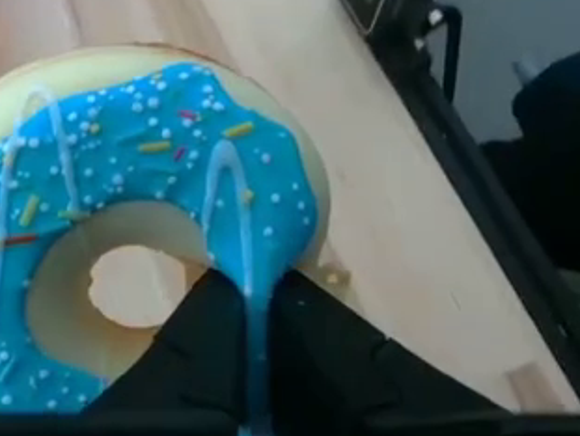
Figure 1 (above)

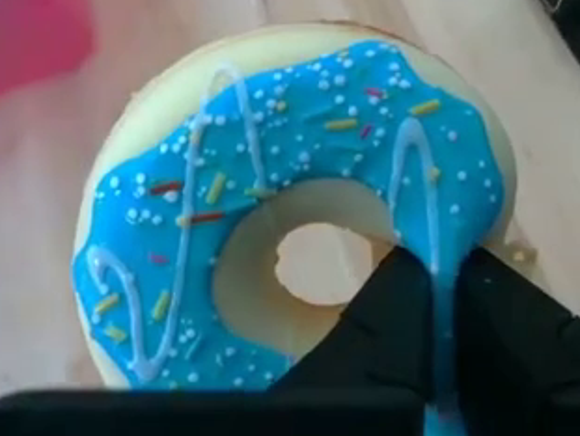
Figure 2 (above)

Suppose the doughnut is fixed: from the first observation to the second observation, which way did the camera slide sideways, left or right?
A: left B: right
A
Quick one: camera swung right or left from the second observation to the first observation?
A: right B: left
A
